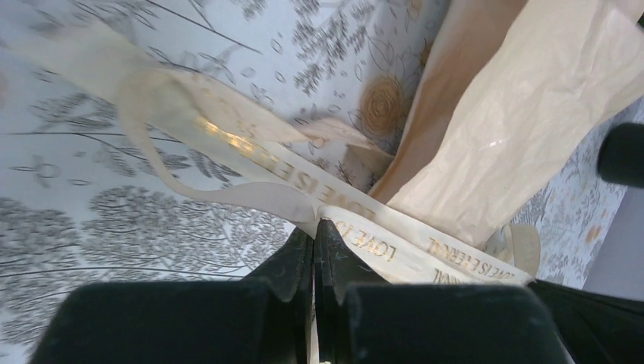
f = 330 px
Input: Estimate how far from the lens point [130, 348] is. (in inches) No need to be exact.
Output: Maybe 1in.
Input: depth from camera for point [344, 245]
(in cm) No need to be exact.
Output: Roughly 11cm.
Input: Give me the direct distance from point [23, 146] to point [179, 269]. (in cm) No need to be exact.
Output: About 8cm.
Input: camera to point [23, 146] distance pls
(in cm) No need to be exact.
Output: Approximately 12cm.
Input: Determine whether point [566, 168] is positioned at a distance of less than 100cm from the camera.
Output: yes
